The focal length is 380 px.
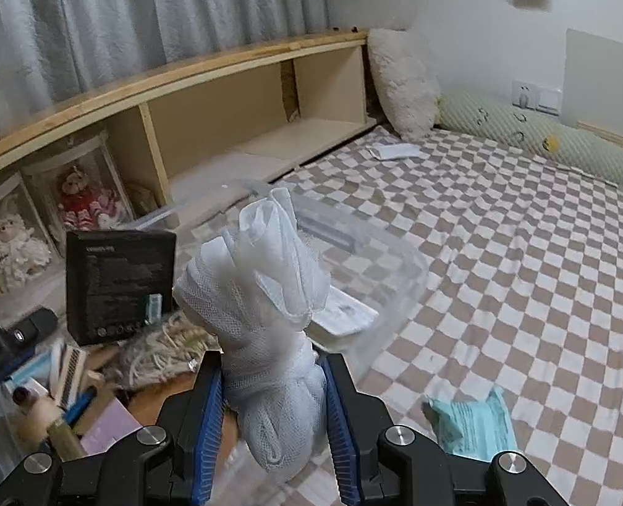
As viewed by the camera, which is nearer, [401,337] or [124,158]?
[401,337]

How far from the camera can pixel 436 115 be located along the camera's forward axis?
112.2cm

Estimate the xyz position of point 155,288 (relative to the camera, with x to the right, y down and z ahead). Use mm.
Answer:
(-145, 33, 335)

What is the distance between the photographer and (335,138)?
1.036 meters

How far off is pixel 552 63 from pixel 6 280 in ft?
4.883

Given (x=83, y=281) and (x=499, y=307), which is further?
(x=499, y=307)

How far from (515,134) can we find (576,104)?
0.872 feet

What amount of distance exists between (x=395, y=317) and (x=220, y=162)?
2.603 ft

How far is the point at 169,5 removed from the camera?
0.795m

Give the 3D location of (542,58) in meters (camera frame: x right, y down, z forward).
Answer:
(0.742, -0.612, 0.929)

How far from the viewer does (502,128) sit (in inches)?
40.49

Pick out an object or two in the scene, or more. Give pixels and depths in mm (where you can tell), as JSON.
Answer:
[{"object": "teal packet", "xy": [471, 426], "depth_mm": 350}, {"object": "bed", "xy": [548, 336], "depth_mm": 480}, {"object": "clear container", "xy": [387, 274]}]

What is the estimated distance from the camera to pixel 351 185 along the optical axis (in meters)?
0.839

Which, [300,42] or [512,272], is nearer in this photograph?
[512,272]

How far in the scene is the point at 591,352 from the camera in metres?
0.439

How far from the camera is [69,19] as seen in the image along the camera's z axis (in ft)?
1.951

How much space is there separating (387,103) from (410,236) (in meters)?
0.529

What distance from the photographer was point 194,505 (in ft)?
0.197
